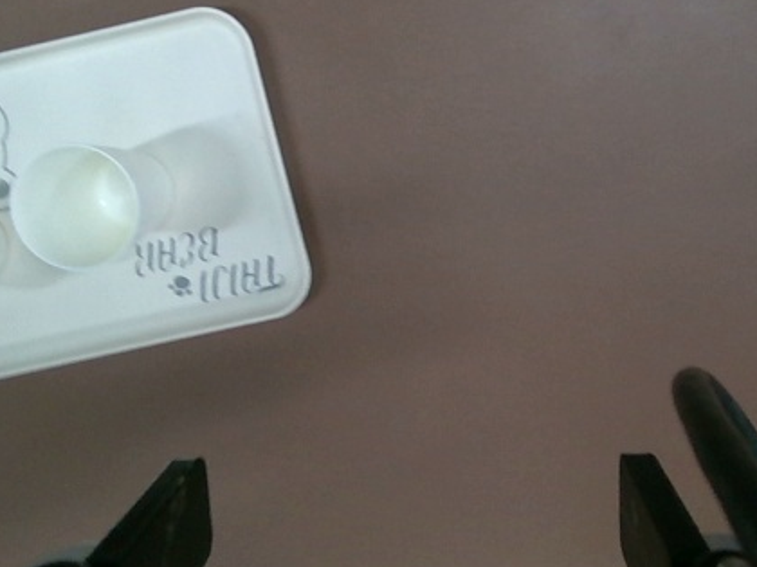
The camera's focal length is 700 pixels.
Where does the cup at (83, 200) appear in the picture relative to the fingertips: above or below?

above

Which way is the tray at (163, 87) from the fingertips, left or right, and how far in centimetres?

left by 19.0 cm

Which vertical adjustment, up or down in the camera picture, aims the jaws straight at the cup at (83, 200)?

up

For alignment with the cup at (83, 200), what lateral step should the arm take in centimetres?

left by 23.2 cm

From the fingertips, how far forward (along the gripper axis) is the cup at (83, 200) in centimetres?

around 30.0 cm

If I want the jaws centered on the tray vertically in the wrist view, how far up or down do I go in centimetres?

up by 10.8 cm

